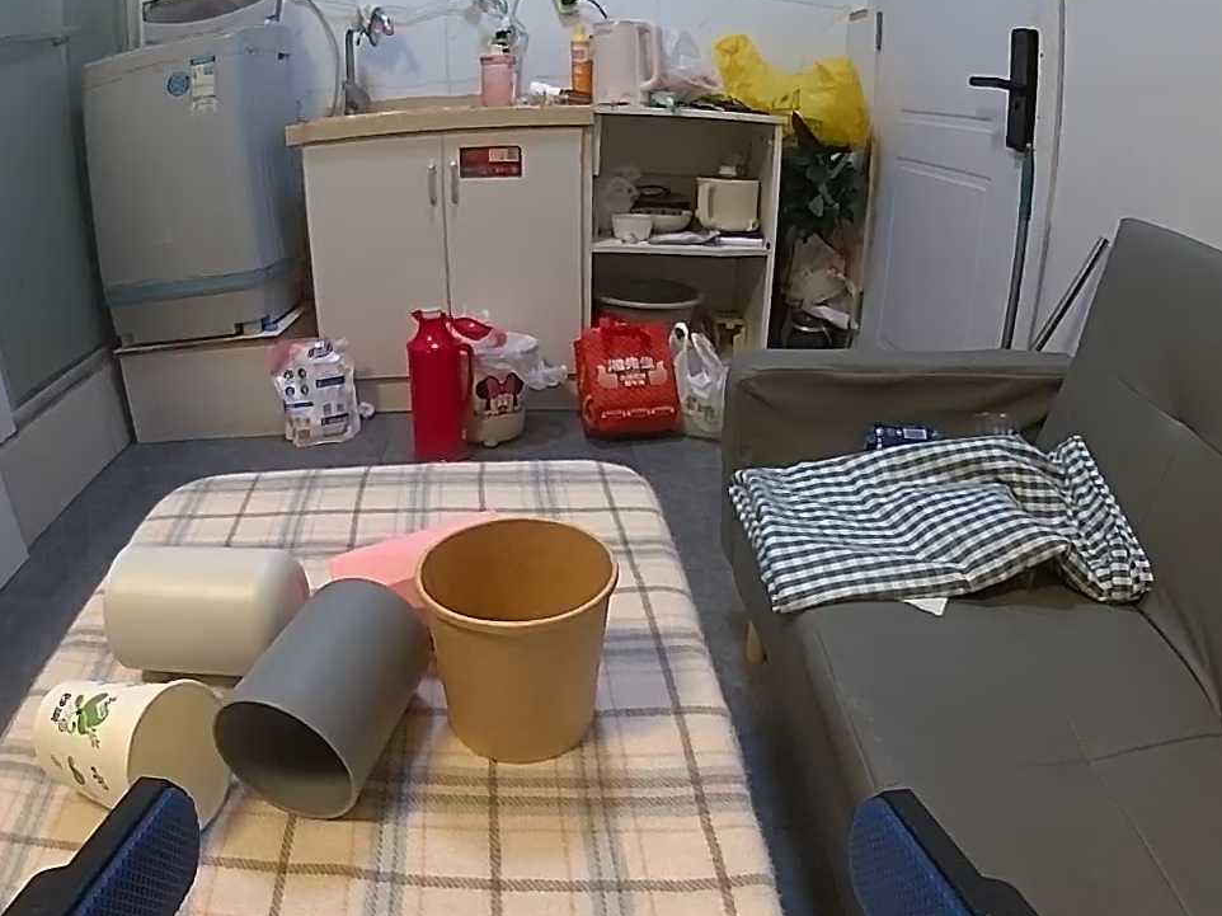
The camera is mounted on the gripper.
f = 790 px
Counting pixel rows from the top of the image, which of the printed white cup at (100, 738) or the brown paper cup at (517, 595) has the lower row index?
[A] the printed white cup
[B] the brown paper cup
Answer:
B
If the camera pans left, does the pink box at (390, 560) leave the frame later or earlier than whatever is at the centre right now?
[A] earlier
[B] later
Answer:
B
Which word wrongly describes where the printed white cup at (100, 738) is relative to the brown paper cup at (517, 595), right or left?
[A] left
[B] right
Answer:
B
To push the printed white cup at (100, 738) off the nearer of the photo's left and right edges, which side of it do I poke, left or right?
[A] left
[B] right
Answer:
B
If the pink box at (390, 560) were dragged vertically to the bottom of the photo, would the bottom-left quarter contain it?
[A] no
[B] yes
Answer:
B
